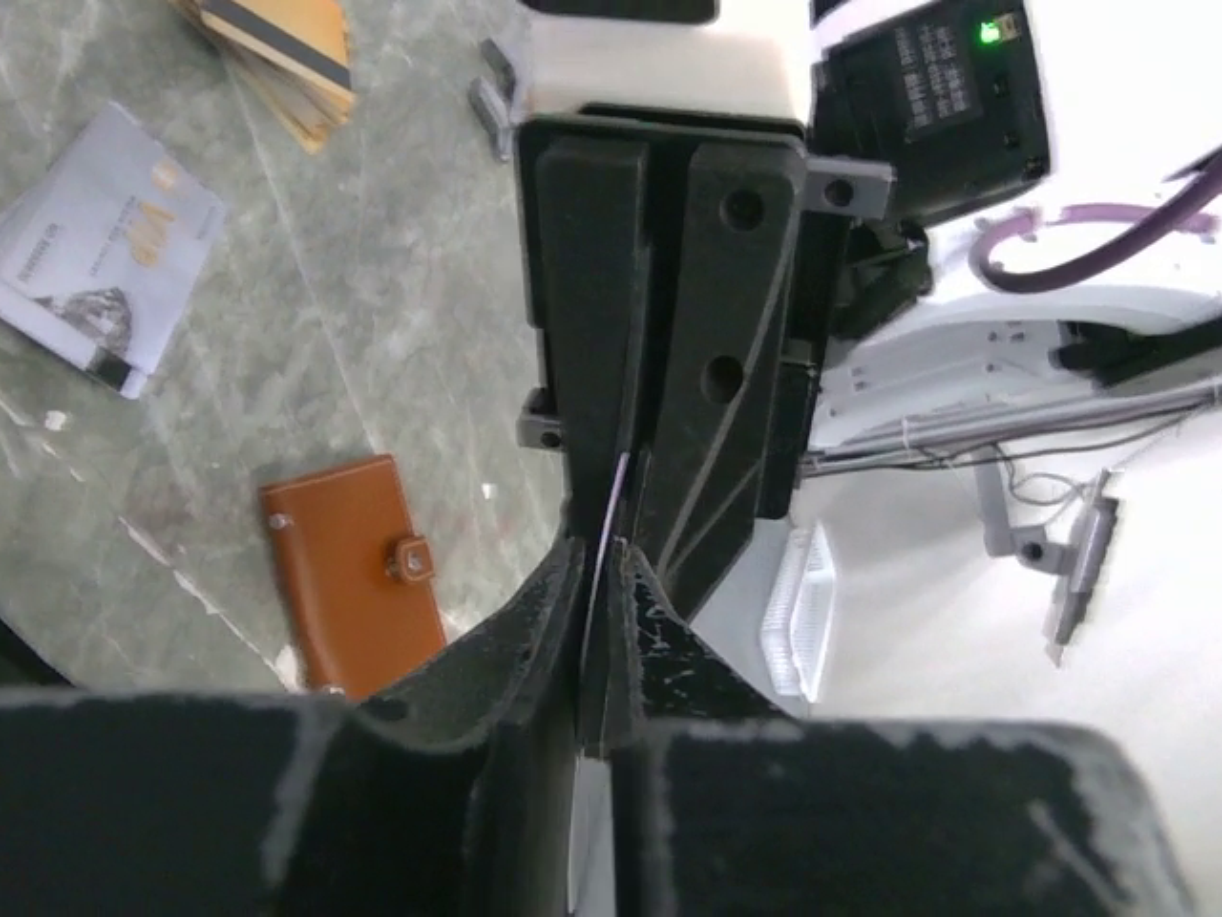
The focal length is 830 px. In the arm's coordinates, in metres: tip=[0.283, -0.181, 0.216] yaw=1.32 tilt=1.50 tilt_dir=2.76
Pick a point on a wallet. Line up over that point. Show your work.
Wallet: pixel (352, 549)
Where the gripper would land: (4, 687)
Error right in the image ≈ 0.114 m
Error up in the image ≈ 0.089 m
Image right, in the arm's axes = (cos(yaw), sin(yaw)) = (cos(1.32), sin(1.32)) = (0.248, 0.969)
Image up, in the arm's axes = (-sin(yaw), cos(yaw)) = (-0.969, 0.248)
Move = error right × image right + error up × image up = 0.114 × (0.248, 0.969) + 0.089 × (-0.969, 0.248) = (-0.058, 0.133) m
Goal = tip + move = (0.283, -0.181) + (-0.058, 0.133) = (0.225, -0.048) m
Length of the move = √((-0.058)² + 0.133²) = 0.145 m
Lined up before moving (within 0.02 m)? 0.145 ≥ 0.02, so no
